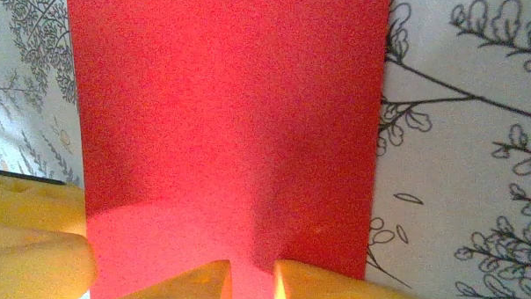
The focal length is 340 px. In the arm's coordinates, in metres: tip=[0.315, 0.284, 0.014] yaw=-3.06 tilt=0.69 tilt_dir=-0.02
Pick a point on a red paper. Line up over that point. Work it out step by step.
Red paper: pixel (229, 52)
Spot straight below the gripper: (259, 272)
Error right in the image: about -0.007 m
Error up in the image: about 0.059 m
Image right, in the arm's axes = (cos(yaw), sin(yaw)) = (cos(-3.06), sin(-3.06)) = (-0.997, -0.082)
Image up, in the arm's axes = (-sin(yaw), cos(yaw)) = (0.082, -0.997)
Move = error right * image right + error up * image up = -0.007 * (-0.997, -0.082) + 0.059 * (0.082, -0.997) = (0.012, -0.058) m
New position = tip + move = (0.315, 0.284) + (0.012, -0.058) = (0.327, 0.226) m
Length of the move = sqrt(0.012^2 + (-0.058)^2) = 0.059 m
Lined up already (within 0.02 m)? 0.059 >= 0.02, so no
